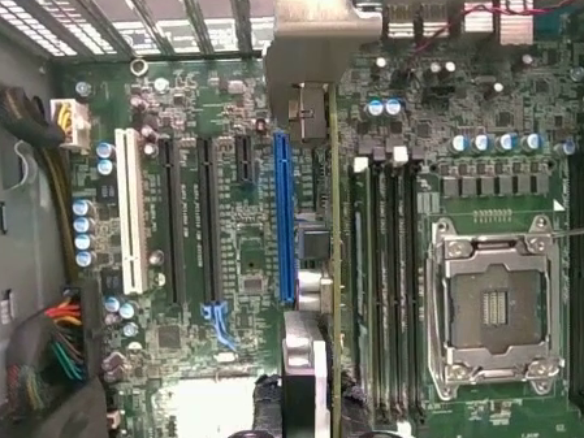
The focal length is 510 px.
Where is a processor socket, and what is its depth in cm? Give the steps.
Pixel: (493, 283)
Endpoints: (491, 234), (495, 382)
Span in the image = sqrt((495 - 491)^2 + (382 - 234)^2) = 148 px
Physical span ≈ 8.4 cm
Depth = focal length * physical span / span in the image = 510 * 8.4 / 148 = 28.9 cm
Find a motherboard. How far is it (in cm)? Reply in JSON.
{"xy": [496, 325], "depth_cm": 28.7}
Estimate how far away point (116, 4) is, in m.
0.203
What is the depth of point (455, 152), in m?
0.280
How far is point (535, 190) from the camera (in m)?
0.279
